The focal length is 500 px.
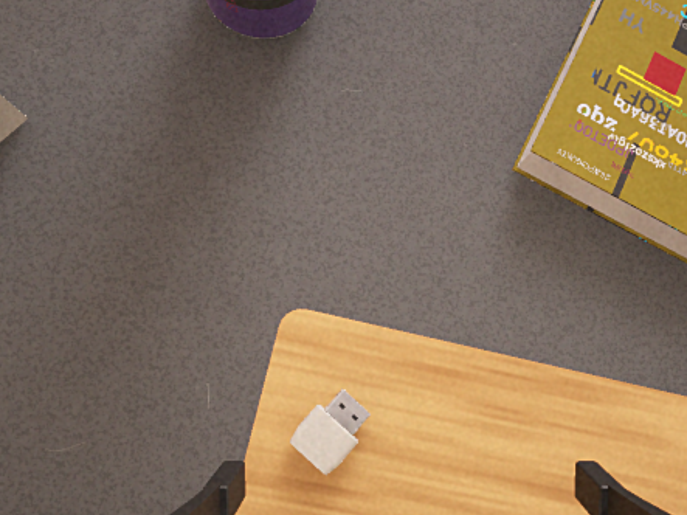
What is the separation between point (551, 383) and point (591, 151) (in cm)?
10.7

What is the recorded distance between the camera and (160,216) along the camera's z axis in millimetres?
228

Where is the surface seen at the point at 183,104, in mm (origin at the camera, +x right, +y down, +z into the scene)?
(-72, -69, 240)

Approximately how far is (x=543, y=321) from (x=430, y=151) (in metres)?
0.097

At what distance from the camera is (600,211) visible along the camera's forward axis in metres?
0.238

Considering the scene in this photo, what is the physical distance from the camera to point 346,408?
205 millimetres

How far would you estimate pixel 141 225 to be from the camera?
0.745 feet

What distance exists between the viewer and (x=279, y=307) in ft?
0.729

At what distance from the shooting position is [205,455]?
0.208 m

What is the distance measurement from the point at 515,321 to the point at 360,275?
2.95 inches

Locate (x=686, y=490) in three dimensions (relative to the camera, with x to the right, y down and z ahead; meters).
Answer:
(0.156, 0.106, 0.212)

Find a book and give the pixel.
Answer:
[686,96]

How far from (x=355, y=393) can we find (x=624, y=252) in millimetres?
147

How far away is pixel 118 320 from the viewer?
0.715ft

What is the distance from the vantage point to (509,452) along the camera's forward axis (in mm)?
213

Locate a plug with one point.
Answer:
(329, 432)
